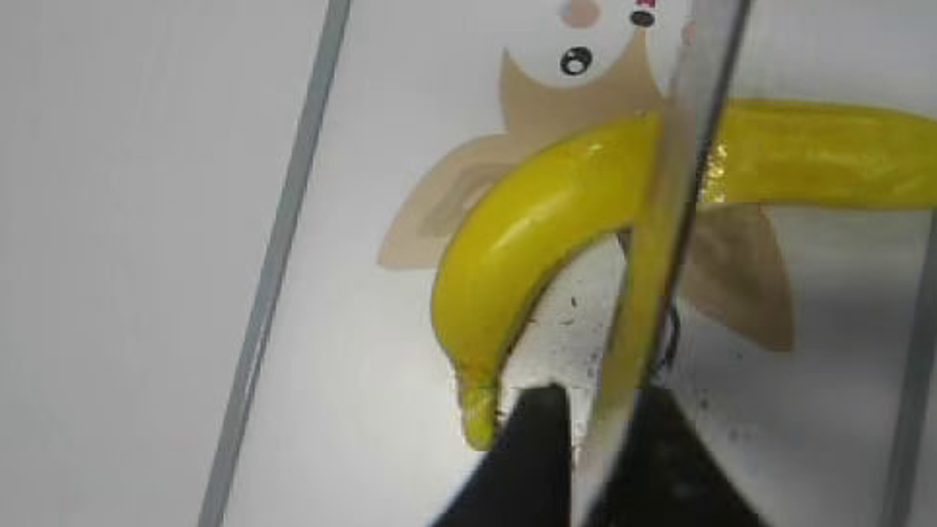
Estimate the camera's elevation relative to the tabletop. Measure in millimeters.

315 mm

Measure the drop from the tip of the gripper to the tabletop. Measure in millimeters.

194 mm

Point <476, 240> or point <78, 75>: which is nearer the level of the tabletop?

point <78, 75>

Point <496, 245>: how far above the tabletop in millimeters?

35 mm

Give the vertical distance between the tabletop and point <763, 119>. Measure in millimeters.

35 mm

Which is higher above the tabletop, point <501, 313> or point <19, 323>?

point <501, 313>

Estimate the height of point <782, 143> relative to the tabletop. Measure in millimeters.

36 mm

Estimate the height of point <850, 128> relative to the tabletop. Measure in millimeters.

36 mm

